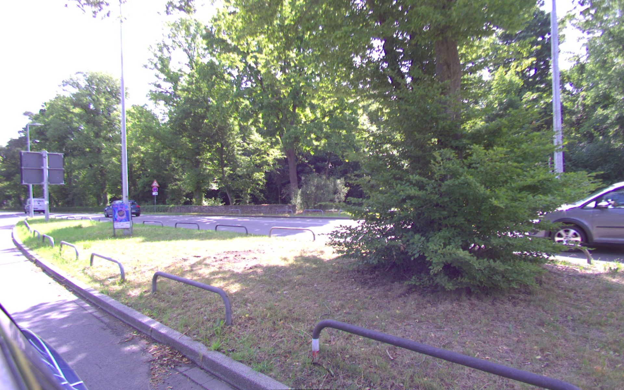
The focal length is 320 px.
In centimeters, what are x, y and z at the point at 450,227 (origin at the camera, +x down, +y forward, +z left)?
(42, 417, -184)

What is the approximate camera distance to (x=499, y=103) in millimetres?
4244

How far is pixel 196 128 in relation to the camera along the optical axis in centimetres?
2902

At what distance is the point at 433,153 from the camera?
15.0ft

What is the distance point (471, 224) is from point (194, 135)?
27721 mm

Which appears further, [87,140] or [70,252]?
[87,140]

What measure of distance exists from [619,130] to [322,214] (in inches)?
957

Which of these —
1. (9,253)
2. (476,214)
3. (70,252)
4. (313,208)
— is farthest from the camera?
(313,208)

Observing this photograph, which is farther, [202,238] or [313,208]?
[313,208]

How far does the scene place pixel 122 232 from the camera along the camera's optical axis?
12.5 metres

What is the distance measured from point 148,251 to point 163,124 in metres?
31.8

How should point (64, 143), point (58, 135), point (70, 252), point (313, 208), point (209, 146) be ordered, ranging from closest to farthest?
1. point (70, 252)
2. point (313, 208)
3. point (209, 146)
4. point (58, 135)
5. point (64, 143)

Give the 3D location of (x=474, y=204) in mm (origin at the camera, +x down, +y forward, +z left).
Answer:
(126, 3866, -2002)

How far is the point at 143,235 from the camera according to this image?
11.9 metres

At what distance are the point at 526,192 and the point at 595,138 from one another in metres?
37.9

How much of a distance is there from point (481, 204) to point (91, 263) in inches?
302

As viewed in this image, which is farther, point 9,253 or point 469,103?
point 9,253

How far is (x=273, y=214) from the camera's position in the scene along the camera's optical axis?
2617 cm

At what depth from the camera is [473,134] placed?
468cm

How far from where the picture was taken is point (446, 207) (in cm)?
408

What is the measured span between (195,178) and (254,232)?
25959 millimetres

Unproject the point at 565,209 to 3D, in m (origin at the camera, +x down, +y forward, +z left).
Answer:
(0.17, 3.74, -2.98)

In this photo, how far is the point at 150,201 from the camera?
44.5 meters
